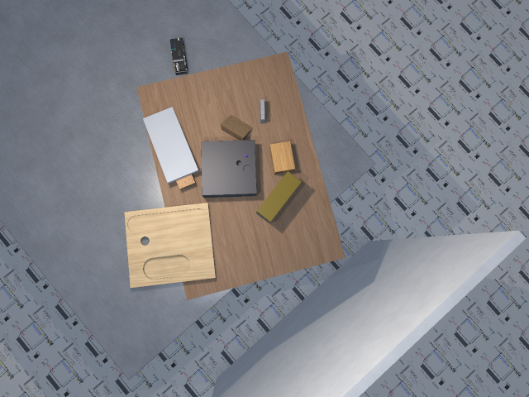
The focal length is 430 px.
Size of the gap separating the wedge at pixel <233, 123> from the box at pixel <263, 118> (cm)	2.3
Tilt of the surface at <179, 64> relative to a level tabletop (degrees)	0
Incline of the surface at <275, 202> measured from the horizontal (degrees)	0
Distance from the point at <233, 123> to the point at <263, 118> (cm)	8.1
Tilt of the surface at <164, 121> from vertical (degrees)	80
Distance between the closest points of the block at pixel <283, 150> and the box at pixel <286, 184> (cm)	0.8
